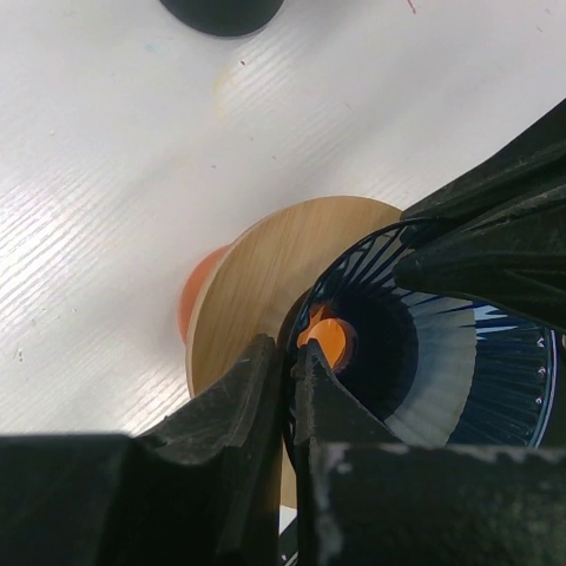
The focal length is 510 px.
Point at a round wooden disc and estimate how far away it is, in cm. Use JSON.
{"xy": [270, 265], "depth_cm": 18.2}
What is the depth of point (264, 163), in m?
0.33
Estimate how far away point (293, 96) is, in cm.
33.3
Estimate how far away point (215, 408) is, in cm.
9.1
